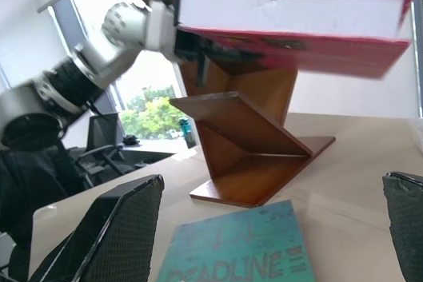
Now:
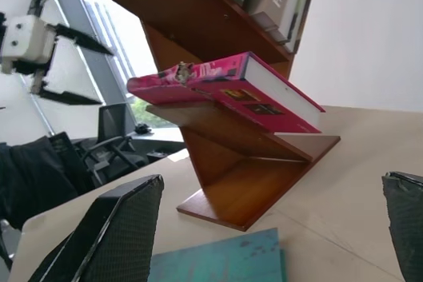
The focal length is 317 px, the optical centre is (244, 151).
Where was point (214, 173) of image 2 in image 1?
[224, 165]
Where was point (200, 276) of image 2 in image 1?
[227, 235]
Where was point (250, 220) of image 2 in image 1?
[262, 200]
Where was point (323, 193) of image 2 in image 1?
[325, 178]
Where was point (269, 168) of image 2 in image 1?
[273, 161]
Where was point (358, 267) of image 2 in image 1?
[361, 226]
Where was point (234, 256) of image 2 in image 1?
[256, 220]
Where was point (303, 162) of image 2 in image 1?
[304, 156]
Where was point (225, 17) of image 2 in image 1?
hidden
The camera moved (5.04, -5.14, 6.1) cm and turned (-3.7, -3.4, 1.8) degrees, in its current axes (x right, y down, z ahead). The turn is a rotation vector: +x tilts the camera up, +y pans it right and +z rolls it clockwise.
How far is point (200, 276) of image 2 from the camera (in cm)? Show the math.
Same point in image 1: (227, 235)
Lens distortion: small
With the camera's turn undone = (227, 235) rotated by (3.7, 3.4, -1.8) degrees = (248, 214)
Parallax in y = 214 - 276 = -62 px
Pixels from centre = 214 - 151 = 63 px
Depth = (focal length * move down - pixels from centre * move ahead) / parallax = (317 * (-5.14) - 63 * 6.1) / (-62) = (-1629.38 - 384.3) / (-62) = -2013.68 / (-62) = 32.5 cm
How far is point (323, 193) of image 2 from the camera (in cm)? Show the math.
Same point in image 1: (325, 178)
Lens distortion: small
With the camera's turn undone = (325, 178) rotated by (3.7, 3.4, -1.8) degrees = (346, 155)
Parallax in y = 155 - 193 = -38 px
Pixels from centre = 155 - 151 = 4 px
Depth = (focal length * move down - pixels from centre * move ahead) / parallax = (317 * (-5.14) - 4 * 6.1) / (-38) = (-1629.38 - 24.4) / (-38) = -1653.78 / (-38) = 43.5 cm
